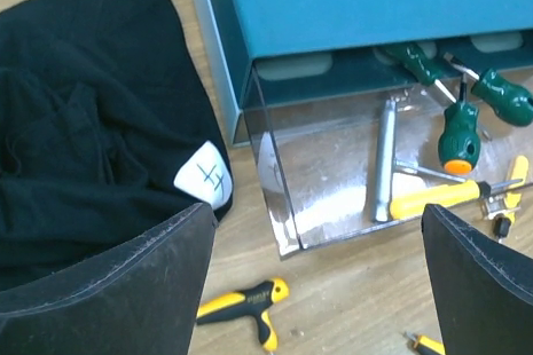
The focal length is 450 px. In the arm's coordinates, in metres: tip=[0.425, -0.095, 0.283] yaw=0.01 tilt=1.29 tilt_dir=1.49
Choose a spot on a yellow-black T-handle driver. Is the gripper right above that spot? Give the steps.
Yellow-black T-handle driver: at (244, 300)
Going straight down, the gripper lands at: (240, 293)
Offset right in the picture ≈ 0.003 m
Offset up in the picture ≈ -0.005 m
Picture right, in the arm's axes = (cos(yaw), sin(yaw)) = (cos(0.01), sin(0.01)) = (1.000, 0.010)
Picture up, in the arm's axes = (-sin(yaw), cos(yaw)) = (-0.010, 1.000)
Move = offset right × picture right + offset up × picture up = 0.003 × (1.000, 0.010) + (-0.005) × (-0.010, 1.000) = (0.003, -0.005) m
New position = tip + move = (0.425, -0.095) + (0.003, -0.005) = (0.428, -0.100) m
Distance to move = √(0.003² + (-0.005)²) = 0.006 m
Lined up (within 0.02 m)? 0.006 < 0.02, so yes
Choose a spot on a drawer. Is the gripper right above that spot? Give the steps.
Drawer: at (310, 164)
Going straight down, the gripper lands at: (240, 293)
Offset right in the picture ≈ 0.042 m
Offset up in the picture ≈ 0.096 m
Picture right, in the arm's axes = (cos(yaw), sin(yaw)) = (cos(0.01), sin(0.01)) = (1.000, 0.010)
Picture up, in the arm's axes = (-sin(yaw), cos(yaw)) = (-0.010, 1.000)
Move = offset right × picture right + offset up × picture up = 0.042 × (1.000, 0.010) + 0.096 × (-0.010, 1.000) = (0.041, 0.096) m
New position = tip + move = (0.425, -0.095) + (0.041, 0.096) = (0.466, 0.001) m
Distance to move = √(0.041² + 0.096²) = 0.104 m
Lined up (within 0.02 m)? 0.104 ≥ 0.02, so no
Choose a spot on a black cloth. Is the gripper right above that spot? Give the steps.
Black cloth: at (69, 131)
Going straight down, the gripper lands at: (240, 293)
Offset right in the picture ≈ -0.138 m
Offset up in the picture ≈ 0.106 m
Picture right, in the arm's axes = (cos(yaw), sin(yaw)) = (cos(0.01), sin(0.01)) = (1.000, 0.010)
Picture up, in the arm's axes = (-sin(yaw), cos(yaw)) = (-0.010, 1.000)
Move = offset right × picture right + offset up × picture up = -0.138 × (1.000, 0.010) + 0.106 × (-0.010, 1.000) = (-0.139, 0.105) m
New position = tip + move = (0.425, -0.095) + (-0.139, 0.105) = (0.286, 0.010) m
Distance to move = √((-0.139)² + 0.105²) = 0.174 m
Lined up (within 0.02 m)? 0.174 ≥ 0.02, so no
